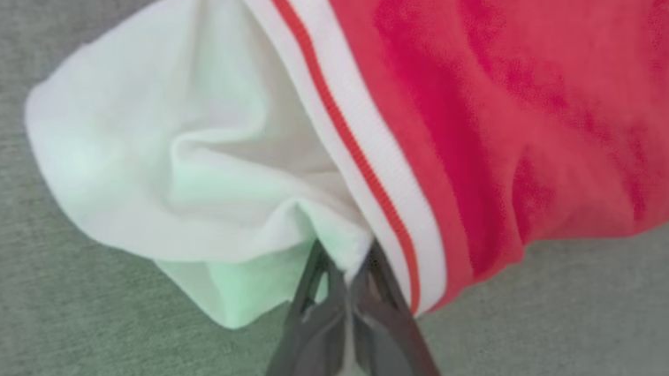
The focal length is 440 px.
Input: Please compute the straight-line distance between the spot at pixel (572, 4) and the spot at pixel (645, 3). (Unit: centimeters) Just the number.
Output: 3.1
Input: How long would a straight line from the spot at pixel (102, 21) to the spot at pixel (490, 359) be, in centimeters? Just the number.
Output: 16.5
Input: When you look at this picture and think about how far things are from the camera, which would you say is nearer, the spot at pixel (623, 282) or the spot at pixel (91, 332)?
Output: spot at pixel (91, 332)
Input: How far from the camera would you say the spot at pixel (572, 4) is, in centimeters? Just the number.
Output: 13.0
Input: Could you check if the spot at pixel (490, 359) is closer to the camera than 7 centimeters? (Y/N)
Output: N
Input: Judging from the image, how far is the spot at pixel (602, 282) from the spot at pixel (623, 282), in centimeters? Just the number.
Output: 0.9
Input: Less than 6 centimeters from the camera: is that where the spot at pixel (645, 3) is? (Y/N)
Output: N
